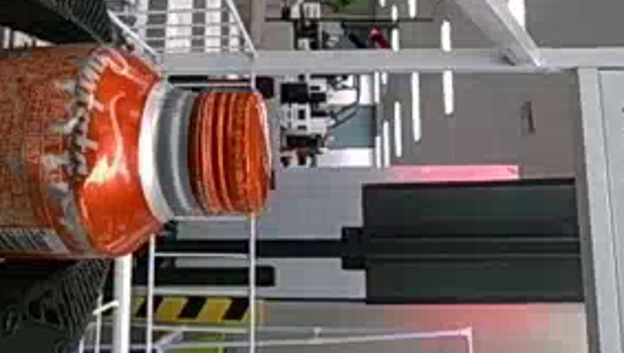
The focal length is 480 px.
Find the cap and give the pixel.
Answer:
(228, 153)

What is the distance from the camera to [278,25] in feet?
23.77

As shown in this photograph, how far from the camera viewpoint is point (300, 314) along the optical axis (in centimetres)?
200.7

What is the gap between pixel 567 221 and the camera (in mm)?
1298

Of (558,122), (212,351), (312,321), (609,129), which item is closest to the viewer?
(609,129)

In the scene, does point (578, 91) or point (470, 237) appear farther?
point (470, 237)

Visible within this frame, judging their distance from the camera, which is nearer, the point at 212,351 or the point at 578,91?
the point at 578,91

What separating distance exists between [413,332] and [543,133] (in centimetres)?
230.1

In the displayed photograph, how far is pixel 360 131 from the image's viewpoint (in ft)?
30.73

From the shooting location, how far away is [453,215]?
1331 mm

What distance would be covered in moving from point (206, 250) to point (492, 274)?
760 mm

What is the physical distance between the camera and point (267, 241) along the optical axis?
1265 millimetres

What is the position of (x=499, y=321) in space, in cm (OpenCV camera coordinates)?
(72.3, 55.7, 192.1)

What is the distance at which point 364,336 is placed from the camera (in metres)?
1.76

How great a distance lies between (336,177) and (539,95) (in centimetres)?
238.2

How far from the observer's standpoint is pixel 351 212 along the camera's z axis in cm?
202.6

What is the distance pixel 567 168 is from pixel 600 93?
3.26 meters

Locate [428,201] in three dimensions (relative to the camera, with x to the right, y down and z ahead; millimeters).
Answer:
(320, 68, 1343)
